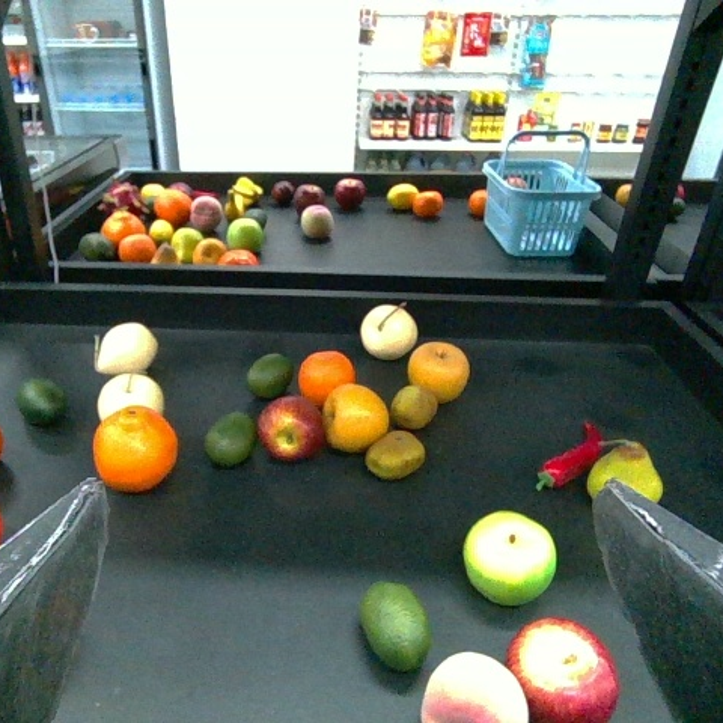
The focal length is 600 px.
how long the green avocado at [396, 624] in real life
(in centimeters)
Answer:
7.4cm.
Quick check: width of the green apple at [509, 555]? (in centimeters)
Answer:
8.2cm.
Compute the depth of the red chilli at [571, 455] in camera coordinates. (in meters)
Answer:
0.707m.
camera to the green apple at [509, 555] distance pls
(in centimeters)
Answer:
53.7cm.
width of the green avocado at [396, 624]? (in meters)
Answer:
0.052m.
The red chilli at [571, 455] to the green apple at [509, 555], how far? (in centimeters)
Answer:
22.6cm.
